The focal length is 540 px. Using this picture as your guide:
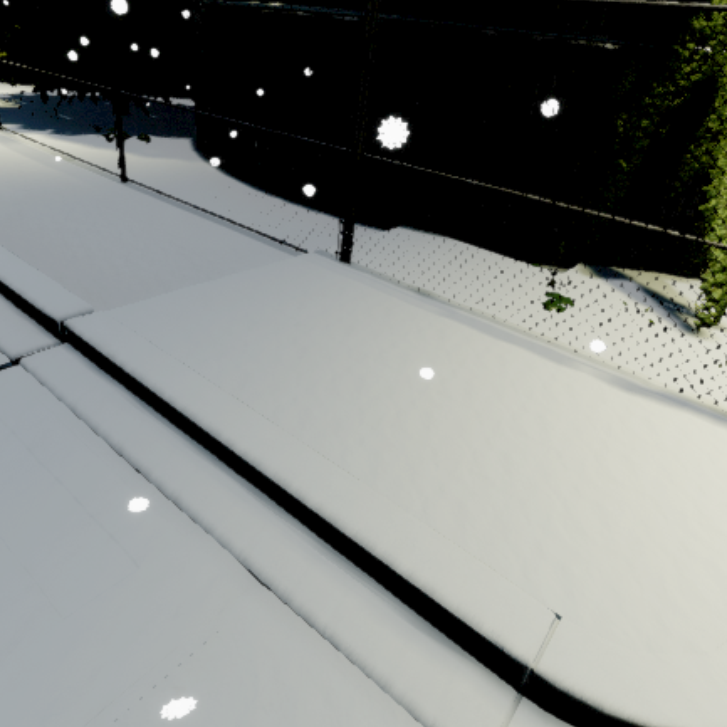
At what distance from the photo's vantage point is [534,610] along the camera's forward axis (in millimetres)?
2751

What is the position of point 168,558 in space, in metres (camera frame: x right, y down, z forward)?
(-1.10, 1.08, 3.07)

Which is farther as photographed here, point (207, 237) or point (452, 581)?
point (207, 237)

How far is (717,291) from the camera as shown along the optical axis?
5822 mm

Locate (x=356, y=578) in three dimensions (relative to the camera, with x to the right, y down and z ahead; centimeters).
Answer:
(-4, 117, 303)

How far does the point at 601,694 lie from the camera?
2.44 meters

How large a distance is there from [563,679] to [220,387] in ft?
9.21

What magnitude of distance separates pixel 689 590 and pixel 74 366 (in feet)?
14.8

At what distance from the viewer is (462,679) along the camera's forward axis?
2.64m

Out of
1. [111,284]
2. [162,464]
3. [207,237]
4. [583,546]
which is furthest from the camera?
[207,237]

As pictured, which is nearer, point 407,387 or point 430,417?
point 430,417

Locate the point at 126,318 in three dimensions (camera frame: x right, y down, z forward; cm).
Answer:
(-214, -42, 478)

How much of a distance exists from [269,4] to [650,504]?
8.80 meters

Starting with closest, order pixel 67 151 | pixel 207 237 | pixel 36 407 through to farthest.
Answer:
pixel 36 407, pixel 207 237, pixel 67 151

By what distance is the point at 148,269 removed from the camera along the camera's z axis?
6.42 m

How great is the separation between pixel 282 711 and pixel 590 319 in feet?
16.3

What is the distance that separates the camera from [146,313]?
491 centimetres

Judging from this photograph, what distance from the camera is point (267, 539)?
316cm

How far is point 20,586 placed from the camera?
2.81m

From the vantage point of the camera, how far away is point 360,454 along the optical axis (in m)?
3.61

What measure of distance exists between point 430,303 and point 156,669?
14.0 feet

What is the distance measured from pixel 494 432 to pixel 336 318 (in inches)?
79.1

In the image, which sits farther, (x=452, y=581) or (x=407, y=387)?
(x=407, y=387)
